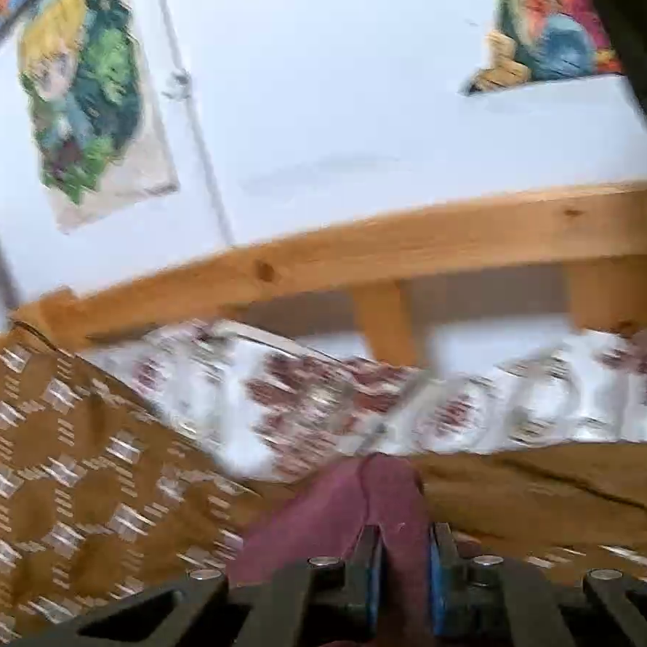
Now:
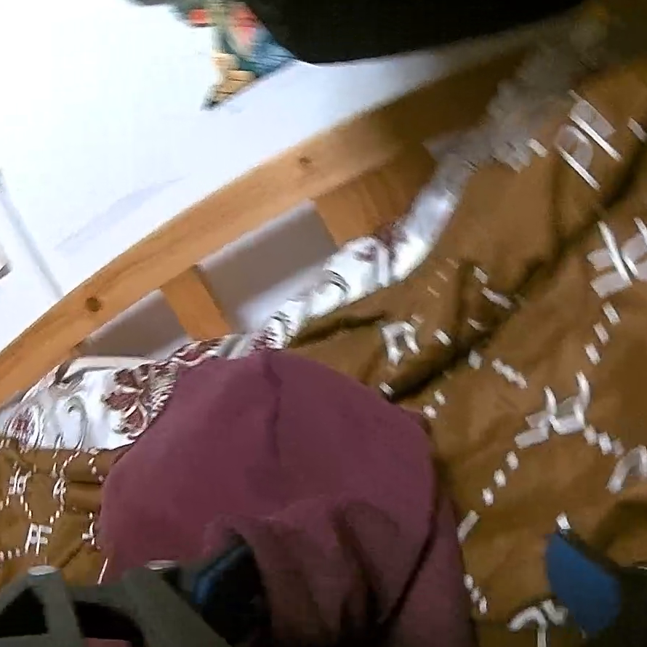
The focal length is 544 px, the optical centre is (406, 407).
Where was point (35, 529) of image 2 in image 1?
[127, 512]
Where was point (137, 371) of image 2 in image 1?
[294, 363]
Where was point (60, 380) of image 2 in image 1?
[205, 337]
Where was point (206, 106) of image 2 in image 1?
[464, 90]
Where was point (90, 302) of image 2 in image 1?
[263, 268]
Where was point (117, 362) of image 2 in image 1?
[274, 340]
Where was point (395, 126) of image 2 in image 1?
out of view
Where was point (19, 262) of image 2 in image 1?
[189, 185]
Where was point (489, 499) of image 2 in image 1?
out of view
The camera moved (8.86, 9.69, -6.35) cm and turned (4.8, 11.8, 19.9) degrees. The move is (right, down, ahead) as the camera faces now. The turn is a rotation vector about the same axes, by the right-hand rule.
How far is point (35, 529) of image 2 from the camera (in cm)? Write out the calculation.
Same point in image 1: (127, 512)
Lens distortion: too large to triangulate
Estimated depth ≈ 42.1 cm
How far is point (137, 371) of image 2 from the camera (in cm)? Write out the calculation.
Same point in image 1: (294, 363)
Lens distortion: too large to triangulate
Estimated depth ≈ 55.6 cm
